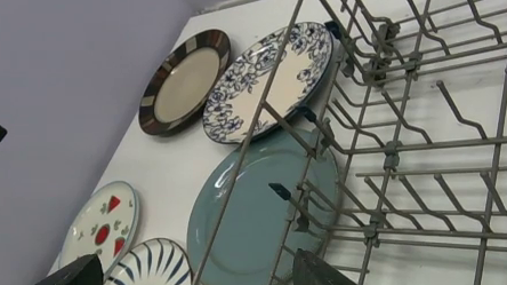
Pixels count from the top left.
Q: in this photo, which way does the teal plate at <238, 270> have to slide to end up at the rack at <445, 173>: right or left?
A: right
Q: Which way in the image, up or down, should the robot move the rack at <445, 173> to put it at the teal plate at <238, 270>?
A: down
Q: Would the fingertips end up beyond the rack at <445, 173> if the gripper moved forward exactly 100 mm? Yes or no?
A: no
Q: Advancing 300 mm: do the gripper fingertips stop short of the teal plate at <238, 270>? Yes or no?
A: no
